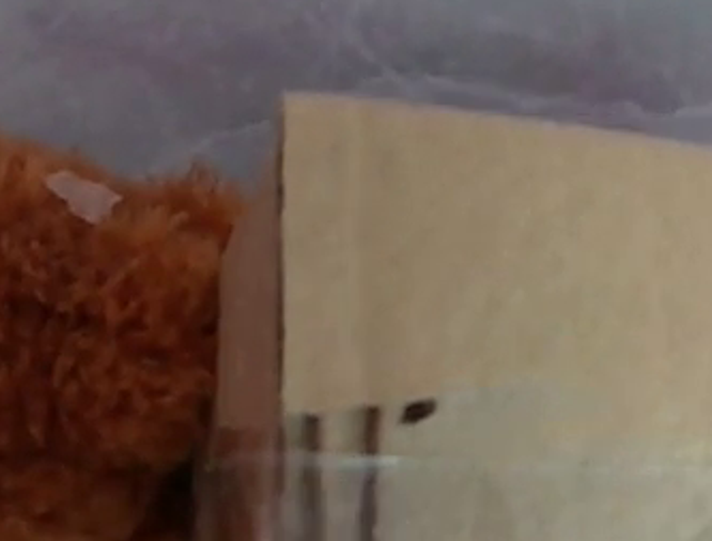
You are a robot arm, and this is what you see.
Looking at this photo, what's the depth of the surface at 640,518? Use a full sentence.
The surface at 640,518 appears at a camera distance of 4.0 inches.
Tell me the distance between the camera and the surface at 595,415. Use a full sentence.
The estimated depth of the surface at 595,415 from the camera is 4.1 inches.
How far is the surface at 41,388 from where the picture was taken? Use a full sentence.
From the viewpoint of this photo, the surface at 41,388 is 6.2 inches away.
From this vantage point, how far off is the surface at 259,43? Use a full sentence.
The camera is separated from the surface at 259,43 by 11.0 inches.
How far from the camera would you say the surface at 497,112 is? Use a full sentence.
From the lens, the surface at 497,112 is about 11.6 inches away.
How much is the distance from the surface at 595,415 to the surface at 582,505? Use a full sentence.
As the crow flies, the surface at 595,415 to the surface at 582,505 is 0.4 inches.
